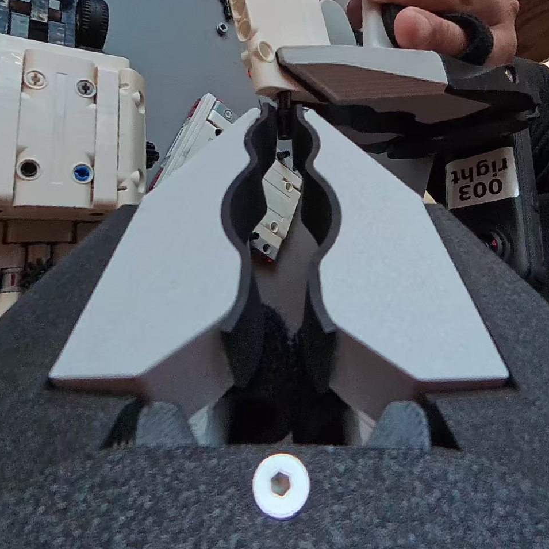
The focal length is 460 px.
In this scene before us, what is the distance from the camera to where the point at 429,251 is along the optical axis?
8.6cm

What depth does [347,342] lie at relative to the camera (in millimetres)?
73

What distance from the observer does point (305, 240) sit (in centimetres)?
33.4

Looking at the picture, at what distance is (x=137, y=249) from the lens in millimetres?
87

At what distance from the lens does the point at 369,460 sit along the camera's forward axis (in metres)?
0.058

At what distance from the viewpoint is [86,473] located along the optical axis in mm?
58

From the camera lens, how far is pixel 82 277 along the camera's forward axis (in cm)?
8.3
